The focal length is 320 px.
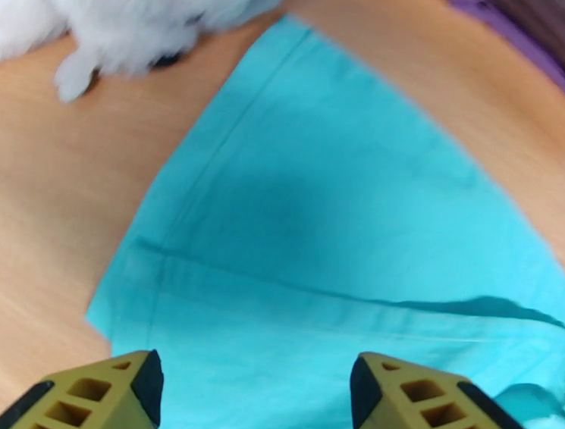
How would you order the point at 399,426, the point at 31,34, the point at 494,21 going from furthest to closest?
the point at 494,21, the point at 31,34, the point at 399,426

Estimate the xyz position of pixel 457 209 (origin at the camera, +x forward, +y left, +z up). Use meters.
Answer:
(0.146, -0.091, 0.003)

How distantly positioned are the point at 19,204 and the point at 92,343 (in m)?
0.08

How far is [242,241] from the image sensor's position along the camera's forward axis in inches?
5.36

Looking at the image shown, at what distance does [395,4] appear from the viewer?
0.482ft

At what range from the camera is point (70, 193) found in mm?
128

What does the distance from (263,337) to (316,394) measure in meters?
0.04

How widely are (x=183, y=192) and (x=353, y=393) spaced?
104 mm

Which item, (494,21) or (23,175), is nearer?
(23,175)

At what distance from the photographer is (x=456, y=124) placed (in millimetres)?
150

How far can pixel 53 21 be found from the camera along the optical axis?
9.3cm

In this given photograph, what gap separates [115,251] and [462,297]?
0.582 ft

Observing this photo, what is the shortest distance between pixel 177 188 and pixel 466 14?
0.709ft

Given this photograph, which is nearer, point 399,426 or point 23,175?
point 399,426

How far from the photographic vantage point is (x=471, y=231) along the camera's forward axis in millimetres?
148

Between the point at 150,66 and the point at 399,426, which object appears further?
the point at 150,66

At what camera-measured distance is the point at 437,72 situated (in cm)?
14.9

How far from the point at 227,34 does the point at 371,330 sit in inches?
6.27

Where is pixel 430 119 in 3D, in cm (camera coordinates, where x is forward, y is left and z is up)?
(14.8, -7.8, 4.9)

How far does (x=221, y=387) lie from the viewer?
13.4cm

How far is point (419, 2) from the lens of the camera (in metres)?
0.15

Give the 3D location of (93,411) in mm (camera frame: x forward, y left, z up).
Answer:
(48, 39, -42)

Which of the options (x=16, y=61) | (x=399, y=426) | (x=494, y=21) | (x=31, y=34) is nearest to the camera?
(x=399, y=426)
